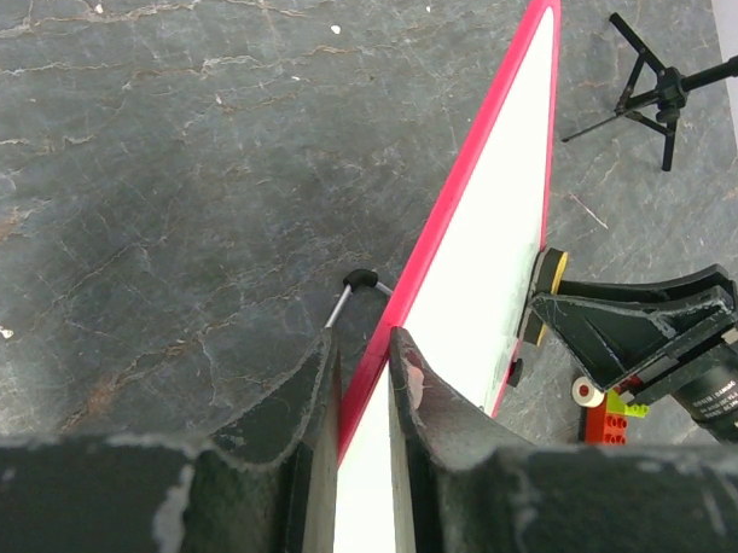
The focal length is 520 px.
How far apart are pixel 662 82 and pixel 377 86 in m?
0.310

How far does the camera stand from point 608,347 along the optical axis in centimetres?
35.8

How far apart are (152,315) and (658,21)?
2.221 ft

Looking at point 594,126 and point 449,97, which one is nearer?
point 449,97

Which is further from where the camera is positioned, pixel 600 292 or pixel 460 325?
pixel 600 292

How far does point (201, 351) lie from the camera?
0.312m

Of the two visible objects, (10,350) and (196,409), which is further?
(196,409)

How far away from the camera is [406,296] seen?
15.3 cm

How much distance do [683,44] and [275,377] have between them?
0.675 metres

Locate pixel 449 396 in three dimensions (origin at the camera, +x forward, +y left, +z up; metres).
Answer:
(0.094, -0.015, -0.022)

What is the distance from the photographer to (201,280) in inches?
12.39

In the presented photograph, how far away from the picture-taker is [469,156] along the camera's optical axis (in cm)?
17.3

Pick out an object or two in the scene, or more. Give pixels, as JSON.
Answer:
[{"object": "board", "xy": [492, 249]}]

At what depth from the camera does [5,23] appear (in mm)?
270

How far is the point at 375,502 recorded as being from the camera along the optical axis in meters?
0.169

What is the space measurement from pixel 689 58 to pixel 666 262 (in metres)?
0.285

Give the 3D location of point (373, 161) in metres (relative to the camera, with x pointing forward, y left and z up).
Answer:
(0.389, -0.003, 0.086)

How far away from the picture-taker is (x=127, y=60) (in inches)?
11.86
